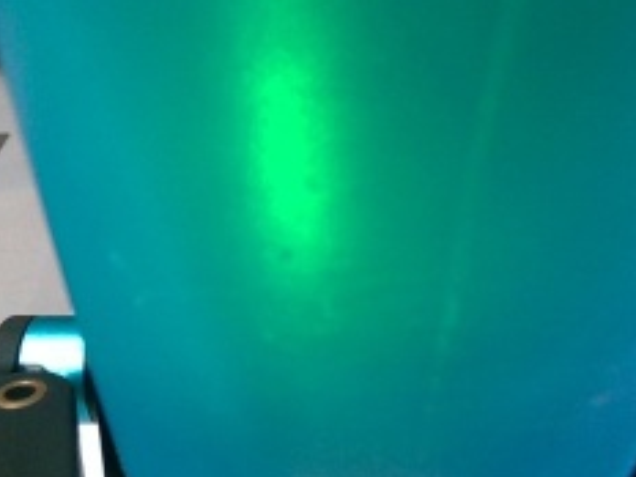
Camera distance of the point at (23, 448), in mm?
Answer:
60 millimeters
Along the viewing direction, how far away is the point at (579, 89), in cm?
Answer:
4 centimeters
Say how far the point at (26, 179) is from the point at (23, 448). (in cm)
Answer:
149 centimeters
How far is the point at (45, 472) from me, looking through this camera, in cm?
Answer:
6 centimeters
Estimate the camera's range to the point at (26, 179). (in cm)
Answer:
138 centimeters
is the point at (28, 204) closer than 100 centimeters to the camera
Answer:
no
